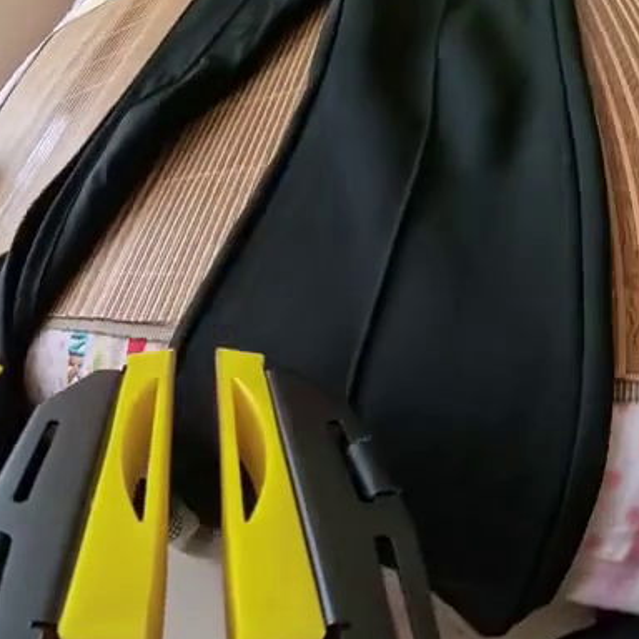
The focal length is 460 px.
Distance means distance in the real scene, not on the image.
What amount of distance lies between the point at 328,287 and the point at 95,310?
21.1 cm

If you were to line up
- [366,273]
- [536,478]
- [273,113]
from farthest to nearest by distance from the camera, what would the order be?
[273,113] > [366,273] > [536,478]

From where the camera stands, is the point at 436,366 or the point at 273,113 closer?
the point at 436,366

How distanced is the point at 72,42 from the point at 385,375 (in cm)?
113.6

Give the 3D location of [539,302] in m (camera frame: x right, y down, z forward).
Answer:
(0.109, -0.010, 0.225)

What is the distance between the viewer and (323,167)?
12.75 inches

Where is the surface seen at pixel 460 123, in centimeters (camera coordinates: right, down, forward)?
(10.0, -13.1, 30.7)

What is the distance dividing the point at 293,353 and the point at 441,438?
0.091 m

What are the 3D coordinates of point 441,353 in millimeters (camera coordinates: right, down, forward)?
(61, 16, 232)

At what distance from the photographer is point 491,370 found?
219mm

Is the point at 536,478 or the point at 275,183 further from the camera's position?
the point at 275,183

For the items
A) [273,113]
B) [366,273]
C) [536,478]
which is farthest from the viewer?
[273,113]

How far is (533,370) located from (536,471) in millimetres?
45

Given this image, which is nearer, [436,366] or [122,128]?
[436,366]

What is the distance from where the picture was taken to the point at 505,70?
318 mm

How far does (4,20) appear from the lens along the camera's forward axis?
1.364 m

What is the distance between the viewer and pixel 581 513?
0.185 metres

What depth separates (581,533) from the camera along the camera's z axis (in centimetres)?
18.7

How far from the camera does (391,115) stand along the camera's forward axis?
327 millimetres

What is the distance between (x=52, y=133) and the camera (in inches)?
25.51

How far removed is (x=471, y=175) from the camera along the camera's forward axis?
283 millimetres

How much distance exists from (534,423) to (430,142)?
0.640ft

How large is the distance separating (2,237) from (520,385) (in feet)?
2.074
